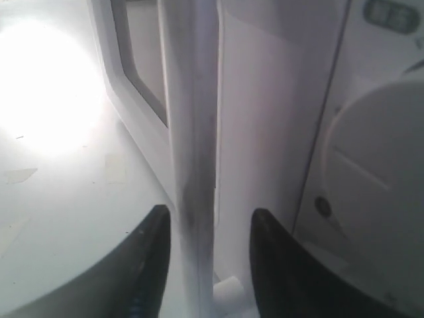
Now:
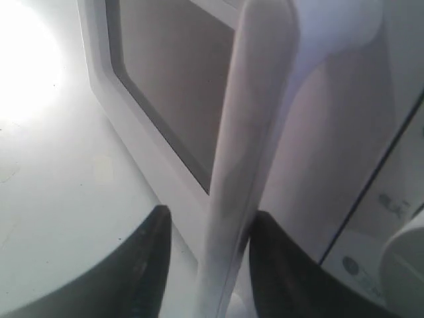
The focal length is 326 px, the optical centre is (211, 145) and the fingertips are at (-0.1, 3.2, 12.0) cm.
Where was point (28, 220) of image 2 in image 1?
[40, 217]
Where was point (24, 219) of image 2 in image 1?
[36, 216]
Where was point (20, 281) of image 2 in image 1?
[26, 275]
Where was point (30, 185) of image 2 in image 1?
[45, 185]
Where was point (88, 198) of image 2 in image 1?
[99, 194]
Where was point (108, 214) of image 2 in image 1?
[116, 209]
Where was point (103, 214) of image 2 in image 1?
[111, 209]
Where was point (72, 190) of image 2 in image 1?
[84, 188]
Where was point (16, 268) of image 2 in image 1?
[24, 262]
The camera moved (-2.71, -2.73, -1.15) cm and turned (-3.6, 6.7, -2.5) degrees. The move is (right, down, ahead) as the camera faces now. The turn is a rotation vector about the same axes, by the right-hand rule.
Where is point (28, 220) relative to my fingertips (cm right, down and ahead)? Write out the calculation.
Same point in image 1: (40, 217)
Lens distortion: small
Without the rotation = (40, 217) rotated by (3.6, -6.7, 2.5) degrees = (-12, 191)
Parallax in x = -12 - 28 = -40 px
Pixels from centre = -12 - 211 = -223 px
Depth = (focal length * move right - pixels from centre * move ahead) / parallax = (326 * (-2.71) - (-223) * (-1.15)) / (-40) = (-883.46 - 256.45) / (-40) = -1139.91 / (-40) = 28.5 cm
Right of the camera ~ -15.8 cm
Down from the camera ~ 6.5 cm
Offset = (right, down, depth) - fingertips = (-15.8, 6.5, 28.5) - (-0.1, 3.2, 12.0) = (-15.7, 3.3, 16.5) cm
If I closed now, would that point be between the fingertips? no
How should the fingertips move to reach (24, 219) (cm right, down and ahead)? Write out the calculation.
Same point in image 1: (36, 216)
Lens distortion: small
Without the rotation = (36, 216) rotated by (3.6, -6.7, 2.5) degrees = (-17, 190)
Parallax in x = -17 - 24 = -41 px
Pixels from centre = -17 - 211 = -228 px
Depth = (focal length * move right - pixels from centre * move ahead) / parallax = (326 * (-2.71) - (-228) * (-1.15)) / (-41) = (-883.46 - 262.2) / (-41) = -1145.66 / (-41) = 27.9 cm
Right of the camera = (x - centre x) * depth / focal length = (24 - 211) * 27.9 / 326 = -16.0 cm
Down from the camera = (y - centre y) * depth / focal length = (219 - 145) * 27.9 / 326 = 6.3 cm
Offset = (right, down, depth) - fingertips = (-16.0, 6.3, 27.9) - (-0.1, 3.2, 12.0) = (-15.9, 3.1, 15.9) cm
If I closed now, would that point be between the fingertips? no
